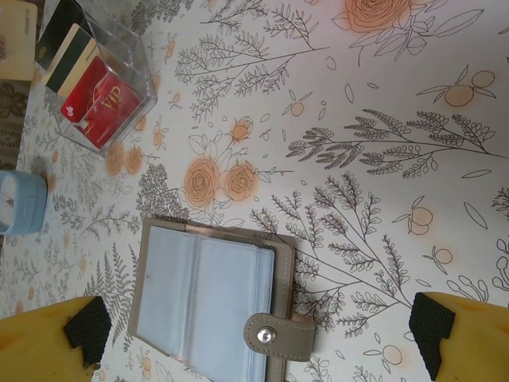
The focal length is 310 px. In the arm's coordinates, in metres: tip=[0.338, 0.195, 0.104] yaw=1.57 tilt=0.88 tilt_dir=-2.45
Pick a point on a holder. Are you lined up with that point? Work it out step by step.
Holder: at (199, 294)
Going straight down, the gripper lands at: (364, 283)
Gap right in the picture ≈ -0.120 m
Gap up in the picture ≈ -0.011 m
Picture right, in the arm's axes = (cos(yaw), sin(yaw)) = (cos(1.57), sin(1.57)) = (0.001, 1.000)
Picture up, in the arm's axes = (-sin(yaw), cos(yaw)) = (-1.000, 0.001)
Move = gap right × picture right + gap up × picture up = -0.120 × (0.001, 1.000) + (-0.011) × (-1.000, 0.001) = (0.011, -0.120) m
New position = tip + move = (0.338, 0.195) + (0.011, -0.120) = (0.349, 0.075) m
Distance to move = √(0.011² + (-0.120)²) = 0.121 m
Lined up (within 0.02 m)? 0.121 ≥ 0.02, so no
